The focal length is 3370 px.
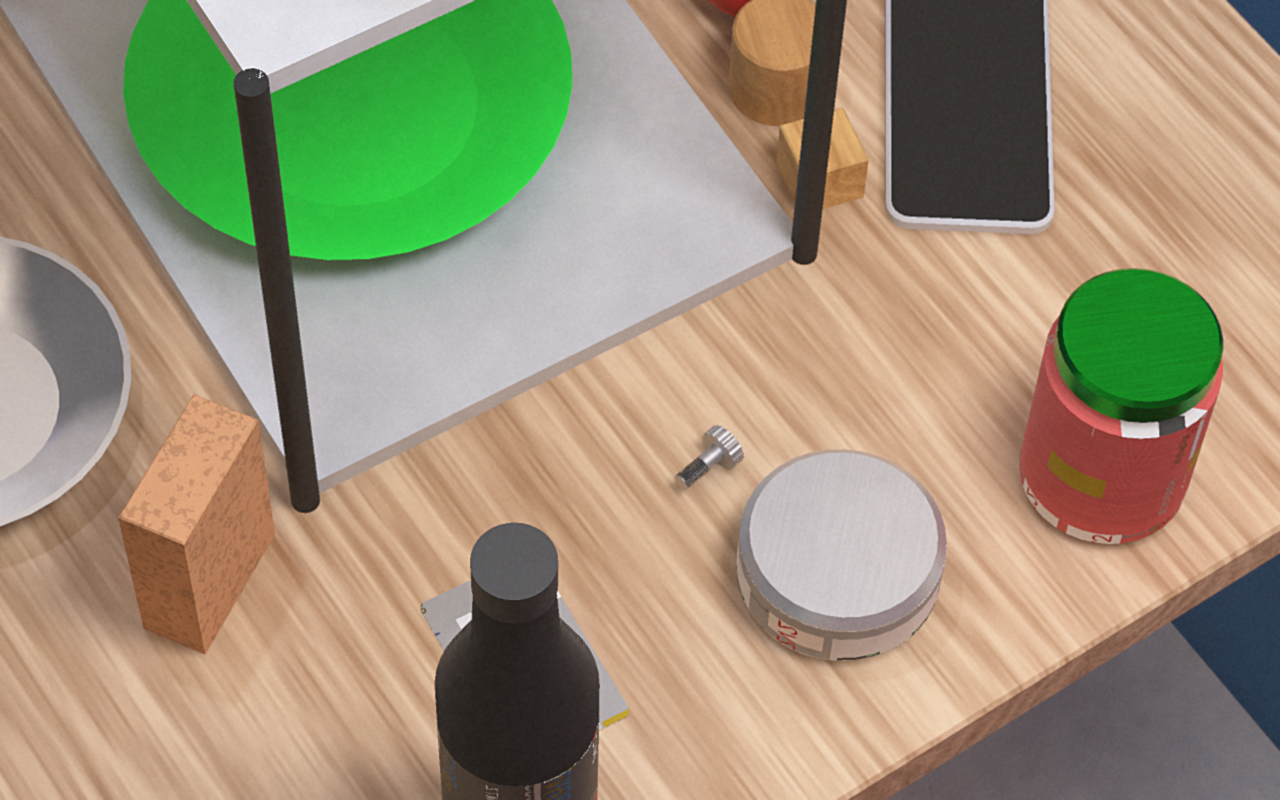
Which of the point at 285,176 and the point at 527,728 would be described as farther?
the point at 285,176

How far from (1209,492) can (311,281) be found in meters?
0.396

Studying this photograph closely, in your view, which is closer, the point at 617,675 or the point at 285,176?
the point at 617,675

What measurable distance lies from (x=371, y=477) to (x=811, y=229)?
0.720 feet

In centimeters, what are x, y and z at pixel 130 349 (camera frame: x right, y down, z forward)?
(-22.0, -2.2, 145.4)

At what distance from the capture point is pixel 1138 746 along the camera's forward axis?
7.400 feet

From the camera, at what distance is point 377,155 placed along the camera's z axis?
1.492m

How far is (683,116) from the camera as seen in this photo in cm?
151.2

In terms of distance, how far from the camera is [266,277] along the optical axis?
126.2cm

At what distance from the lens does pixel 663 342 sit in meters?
1.462

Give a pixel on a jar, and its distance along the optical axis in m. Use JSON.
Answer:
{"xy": [1121, 405], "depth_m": 1.321}

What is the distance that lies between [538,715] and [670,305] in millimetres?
310

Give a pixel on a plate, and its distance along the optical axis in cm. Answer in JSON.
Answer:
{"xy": [360, 126], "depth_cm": 150.0}

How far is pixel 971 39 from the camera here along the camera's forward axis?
1.541 metres

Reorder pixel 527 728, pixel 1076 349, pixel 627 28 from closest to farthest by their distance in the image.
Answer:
1. pixel 527 728
2. pixel 1076 349
3. pixel 627 28

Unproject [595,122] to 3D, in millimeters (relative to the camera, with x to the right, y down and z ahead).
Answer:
(-20, -124, 1509)

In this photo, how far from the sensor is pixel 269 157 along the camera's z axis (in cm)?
119.7

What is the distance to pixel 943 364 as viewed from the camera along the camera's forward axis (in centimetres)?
145.9

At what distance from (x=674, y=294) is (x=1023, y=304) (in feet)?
0.505
